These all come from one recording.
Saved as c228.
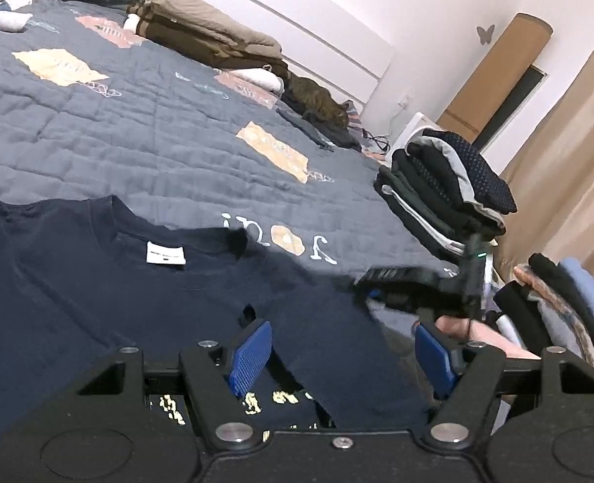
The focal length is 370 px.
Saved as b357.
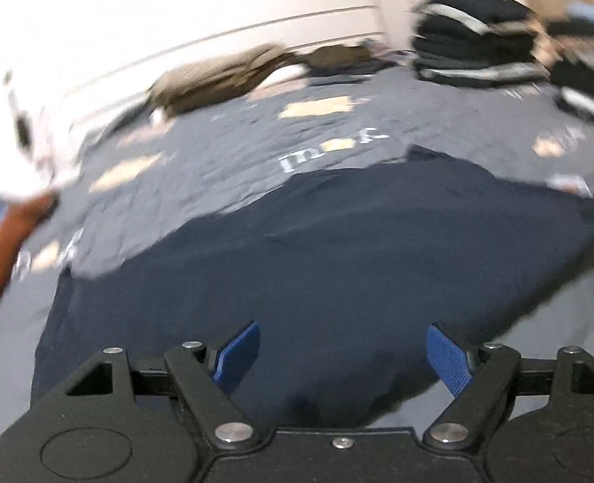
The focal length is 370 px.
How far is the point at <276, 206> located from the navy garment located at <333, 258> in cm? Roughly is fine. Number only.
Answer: 14
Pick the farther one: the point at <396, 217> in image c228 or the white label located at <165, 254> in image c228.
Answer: point at <396, 217> in image c228
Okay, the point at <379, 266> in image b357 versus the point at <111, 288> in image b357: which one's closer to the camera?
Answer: point at <379, 266> in image b357
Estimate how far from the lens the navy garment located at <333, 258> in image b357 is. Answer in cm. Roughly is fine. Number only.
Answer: 31
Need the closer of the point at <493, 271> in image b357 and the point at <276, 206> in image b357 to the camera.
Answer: point at <493, 271> in image b357
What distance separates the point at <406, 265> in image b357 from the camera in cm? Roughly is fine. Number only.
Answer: 28
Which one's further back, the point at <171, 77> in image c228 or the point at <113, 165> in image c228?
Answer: point at <171, 77> in image c228
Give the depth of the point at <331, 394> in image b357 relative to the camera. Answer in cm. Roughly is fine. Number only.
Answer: 19
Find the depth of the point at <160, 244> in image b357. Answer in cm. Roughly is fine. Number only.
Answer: 40
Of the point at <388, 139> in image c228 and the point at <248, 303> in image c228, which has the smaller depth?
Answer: point at <248, 303> in image c228
